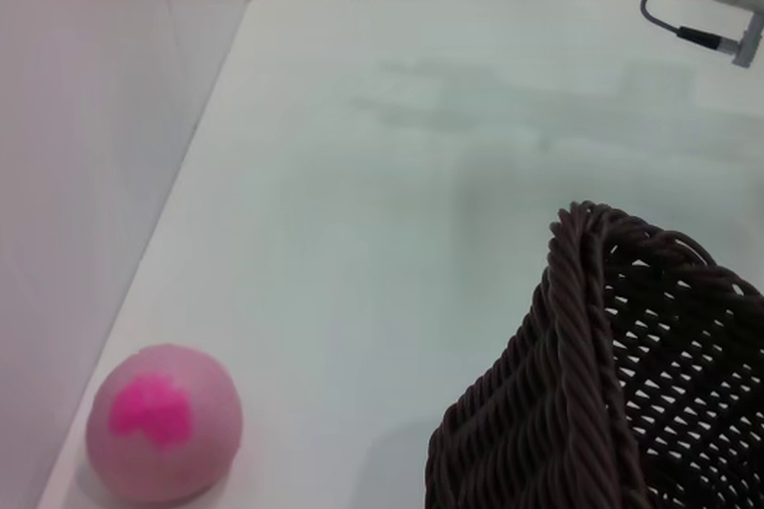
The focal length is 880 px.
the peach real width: 6.1 centimetres
